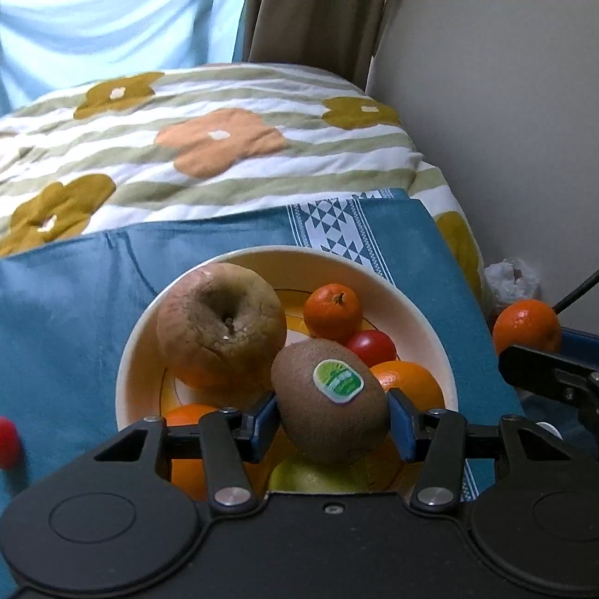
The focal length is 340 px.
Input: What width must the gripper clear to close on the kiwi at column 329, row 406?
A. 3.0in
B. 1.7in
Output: B
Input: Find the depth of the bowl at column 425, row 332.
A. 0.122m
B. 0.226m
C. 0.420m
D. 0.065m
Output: B
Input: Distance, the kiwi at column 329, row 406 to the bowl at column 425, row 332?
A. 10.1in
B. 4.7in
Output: B
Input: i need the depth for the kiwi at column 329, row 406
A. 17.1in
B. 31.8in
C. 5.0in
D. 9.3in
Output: C
